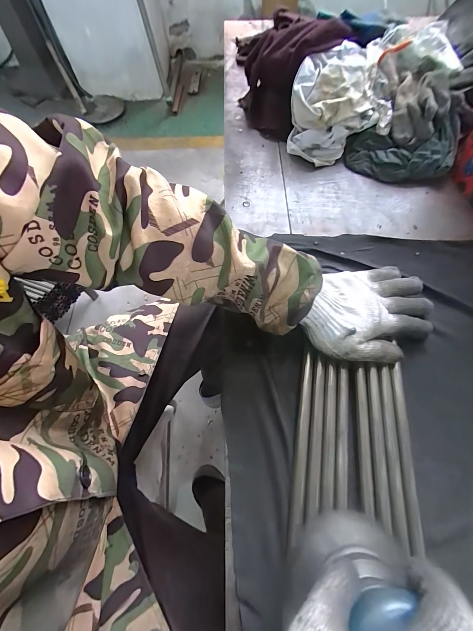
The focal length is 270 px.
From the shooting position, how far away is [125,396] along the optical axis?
386 mm

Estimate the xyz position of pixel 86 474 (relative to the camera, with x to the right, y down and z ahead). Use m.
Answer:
(-0.136, 0.144, 0.241)

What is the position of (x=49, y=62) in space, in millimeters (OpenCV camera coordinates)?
(-1007, -1364, 1439)

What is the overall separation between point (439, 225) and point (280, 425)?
40.4 centimetres

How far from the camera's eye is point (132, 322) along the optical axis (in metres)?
0.442

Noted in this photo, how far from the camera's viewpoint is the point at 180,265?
0.240 meters

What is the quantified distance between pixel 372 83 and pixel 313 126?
145 millimetres

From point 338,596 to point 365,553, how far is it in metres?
0.062

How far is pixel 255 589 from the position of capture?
0.243 metres

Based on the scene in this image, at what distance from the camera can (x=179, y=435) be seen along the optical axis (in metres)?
0.921

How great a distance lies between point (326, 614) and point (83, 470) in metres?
0.212

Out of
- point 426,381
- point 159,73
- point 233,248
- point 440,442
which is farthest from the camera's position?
point 159,73

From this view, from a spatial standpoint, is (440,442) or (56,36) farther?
(56,36)

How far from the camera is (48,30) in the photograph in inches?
51.91

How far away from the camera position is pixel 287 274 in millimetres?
270

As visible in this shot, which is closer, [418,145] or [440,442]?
[440,442]

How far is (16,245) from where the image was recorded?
18.2cm

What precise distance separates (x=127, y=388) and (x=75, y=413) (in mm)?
111

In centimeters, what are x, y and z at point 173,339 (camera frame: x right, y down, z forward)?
(-10.6, 4.0, 44.9)

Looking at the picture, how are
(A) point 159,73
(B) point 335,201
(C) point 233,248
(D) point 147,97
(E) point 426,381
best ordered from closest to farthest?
(C) point 233,248 < (E) point 426,381 < (B) point 335,201 < (A) point 159,73 < (D) point 147,97

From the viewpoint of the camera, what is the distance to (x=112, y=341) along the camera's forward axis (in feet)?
1.379

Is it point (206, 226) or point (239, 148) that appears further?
point (239, 148)

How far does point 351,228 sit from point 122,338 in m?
0.406
